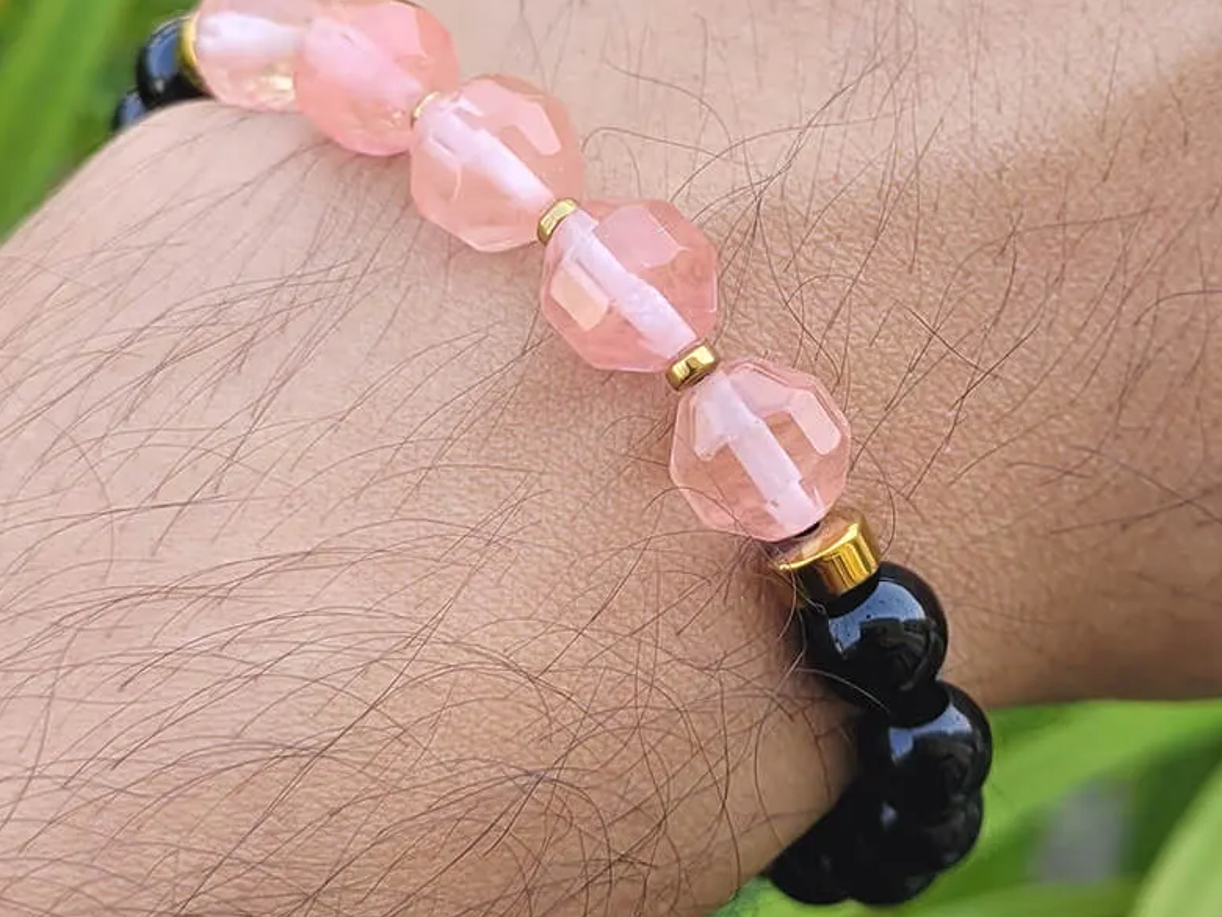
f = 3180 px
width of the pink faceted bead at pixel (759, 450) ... 11 mm
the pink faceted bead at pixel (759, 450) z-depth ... 189 mm
